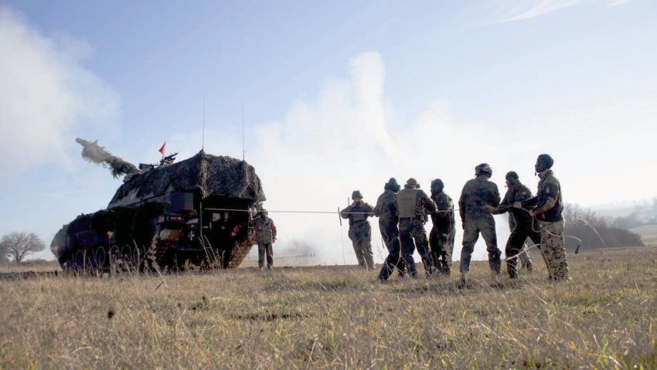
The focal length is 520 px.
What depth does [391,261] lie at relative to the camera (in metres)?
9.01

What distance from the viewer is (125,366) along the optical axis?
281 centimetres

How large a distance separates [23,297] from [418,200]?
19.9ft

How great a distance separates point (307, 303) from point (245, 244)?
8309 millimetres

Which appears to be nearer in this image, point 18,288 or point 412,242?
point 18,288

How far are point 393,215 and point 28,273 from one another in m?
9.71

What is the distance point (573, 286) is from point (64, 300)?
580 centimetres

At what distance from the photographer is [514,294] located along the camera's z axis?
530 centimetres

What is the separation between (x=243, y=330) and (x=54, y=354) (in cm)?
157

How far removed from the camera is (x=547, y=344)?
8.00 ft

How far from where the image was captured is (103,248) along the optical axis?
12203 millimetres

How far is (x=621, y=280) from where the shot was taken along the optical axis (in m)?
6.85

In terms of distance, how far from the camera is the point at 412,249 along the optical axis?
905 centimetres

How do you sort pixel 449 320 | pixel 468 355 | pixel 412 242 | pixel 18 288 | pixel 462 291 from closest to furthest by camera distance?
pixel 468 355 → pixel 449 320 → pixel 462 291 → pixel 18 288 → pixel 412 242

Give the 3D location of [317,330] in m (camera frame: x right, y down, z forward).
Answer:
(-0.08, 1.09, 3.87)

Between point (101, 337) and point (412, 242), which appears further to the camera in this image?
point (412, 242)

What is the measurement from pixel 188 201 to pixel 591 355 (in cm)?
1101

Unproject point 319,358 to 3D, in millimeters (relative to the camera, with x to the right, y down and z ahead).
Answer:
(-50, 987, 2928)

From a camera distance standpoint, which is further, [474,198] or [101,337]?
[474,198]

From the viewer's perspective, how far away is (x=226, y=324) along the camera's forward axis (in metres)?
4.21

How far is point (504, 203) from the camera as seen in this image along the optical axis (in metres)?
8.48

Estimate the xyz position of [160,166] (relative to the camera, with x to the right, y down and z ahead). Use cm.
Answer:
(-478, -53, 1467)

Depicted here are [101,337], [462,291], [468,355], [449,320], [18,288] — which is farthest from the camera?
[18,288]
